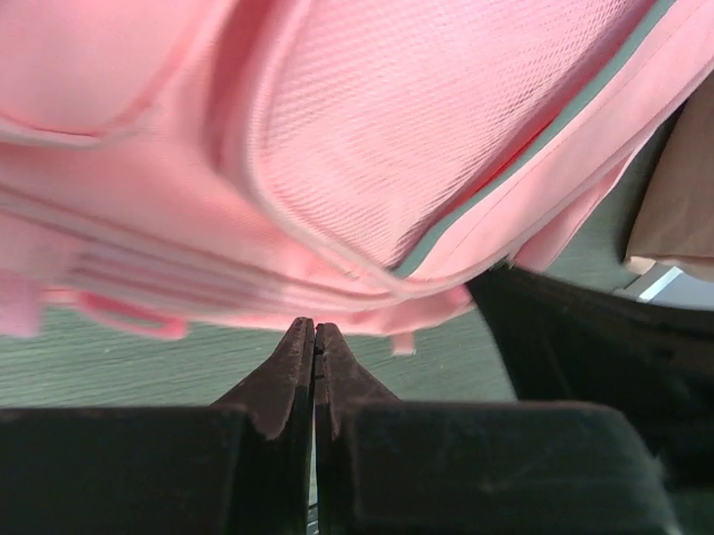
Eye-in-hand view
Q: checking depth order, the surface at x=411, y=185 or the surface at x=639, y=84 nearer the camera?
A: the surface at x=411, y=185
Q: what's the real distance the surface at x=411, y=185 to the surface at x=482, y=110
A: Best guess: 0.029 m.
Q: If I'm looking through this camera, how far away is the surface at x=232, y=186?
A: Around 0.122 m.
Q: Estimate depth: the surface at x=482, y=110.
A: 0.144 m from the camera.
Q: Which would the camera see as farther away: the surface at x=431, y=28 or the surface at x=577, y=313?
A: My answer is the surface at x=577, y=313.
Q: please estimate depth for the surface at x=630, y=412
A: I'd say 0.184 m.
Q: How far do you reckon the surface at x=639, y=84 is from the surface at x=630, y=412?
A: My estimate is 0.118 m.
